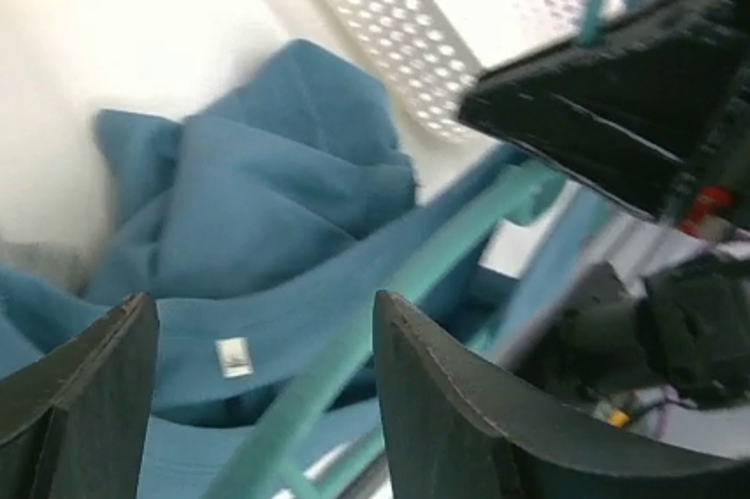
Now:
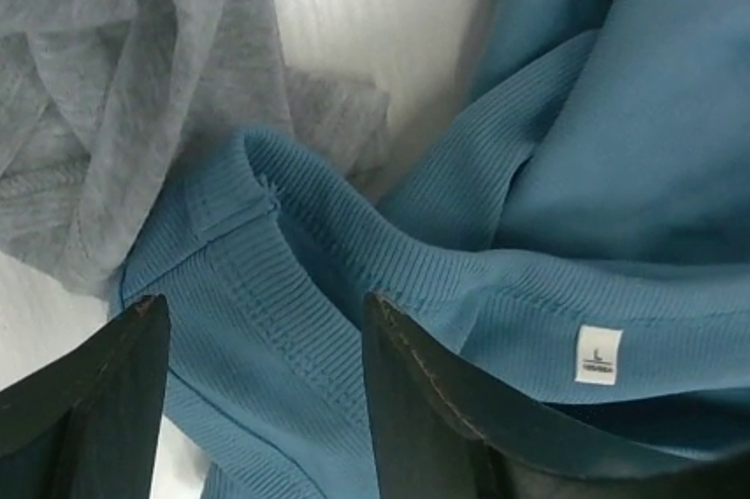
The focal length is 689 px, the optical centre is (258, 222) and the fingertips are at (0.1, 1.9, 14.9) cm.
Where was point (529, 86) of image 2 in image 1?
[143, 213]
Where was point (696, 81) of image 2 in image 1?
[233, 190]
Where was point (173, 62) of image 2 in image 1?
out of view
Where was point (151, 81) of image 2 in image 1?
out of view
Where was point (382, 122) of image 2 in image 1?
[76, 259]
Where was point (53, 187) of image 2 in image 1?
out of view
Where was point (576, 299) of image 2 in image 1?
[213, 324]
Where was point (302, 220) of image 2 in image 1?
[35, 315]
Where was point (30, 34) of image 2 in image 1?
out of view
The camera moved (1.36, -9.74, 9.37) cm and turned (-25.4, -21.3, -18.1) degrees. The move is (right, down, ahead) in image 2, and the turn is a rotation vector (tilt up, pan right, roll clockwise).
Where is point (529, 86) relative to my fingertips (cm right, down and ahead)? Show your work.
Match in image 1: (143, 213)
Lens distortion: small
Without the rotation = (143, 213) rotated by (25.4, 21.3, 18.1) degrees = (468, -114)
Disparity in y = -114 - 86 = -200 px
Pixels from centre = -114 - 222 = -336 px
Depth = (focal length * move down - pixels from centre * move ahead) / disparity = (689 * (-9.74) - (-336) * 9.37) / (-200) = (-6710.86 - (-3148.32)) / (-200) = -3562.54 / (-200) = 17.8 cm
Right of the camera = (x - centre x) * depth / focal length = (529 - 258) * 17.8 / 689 = 7.0 cm
Down from the camera = (y - centre y) * depth / focal length = (86 - 222) * 17.8 / 689 = -3.5 cm
Offset = (right, down, depth) - fingertips = (7.0, -3.5, 17.8) - (0.1, 1.9, 14.9) = (6.9, -5.4, 2.9) cm
If I closed now, would that point be between the fingertips? no
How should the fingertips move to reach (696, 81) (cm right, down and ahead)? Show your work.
Match in image 1: (233, 190)
Lens distortion: small
Without the rotation = (233, 190) rotated by (25.4, 21.3, 18.1) degrees = (584, -118)
Disparity in y = -118 - 81 = -199 px
Pixels from centre = -118 - 222 = -340 px
Depth = (focal length * move down - pixels from centre * move ahead) / disparity = (689 * (-9.74) - (-340) * 9.37) / (-199) = (-6710.86 - (-3185.8)) / (-199) = -3525.06 / (-199) = 17.7 cm
Right of the camera: about 11.4 cm
Down from the camera: about -3.7 cm
Offset = (right, down, depth) - fingertips = (11.4, -3.7, 17.7) - (0.1, 1.9, 14.9) = (11.3, -5.6, 2.8) cm
If I closed now, would that point be between the fingertips? no
